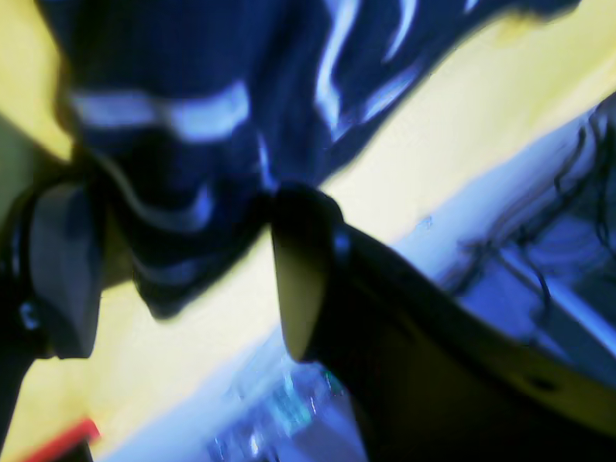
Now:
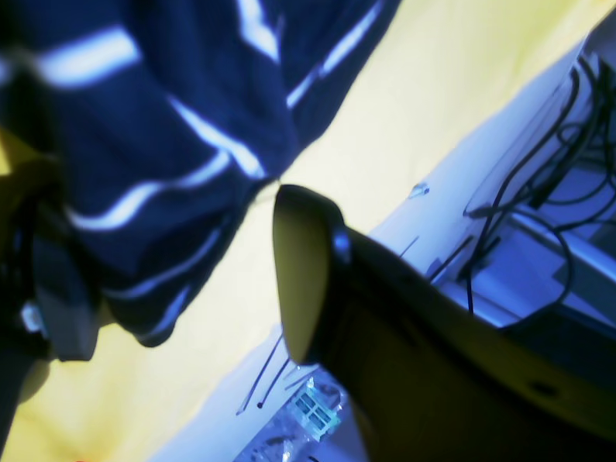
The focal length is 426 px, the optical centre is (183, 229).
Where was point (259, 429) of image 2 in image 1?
[238, 417]
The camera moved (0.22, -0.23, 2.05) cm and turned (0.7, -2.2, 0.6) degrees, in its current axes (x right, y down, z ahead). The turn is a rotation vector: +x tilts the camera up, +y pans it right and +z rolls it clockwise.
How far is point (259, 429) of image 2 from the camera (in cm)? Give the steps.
In image 1: (238, 417)
Lens distortion: small
Corrected for the turn = (238, 417) rotated by (-0.7, 2.2, -0.6) degrees = (257, 424)
Parallax in y = 424 - 429 = -5 px, too small to triangulate
Depth by eye ≈ 52.8 cm
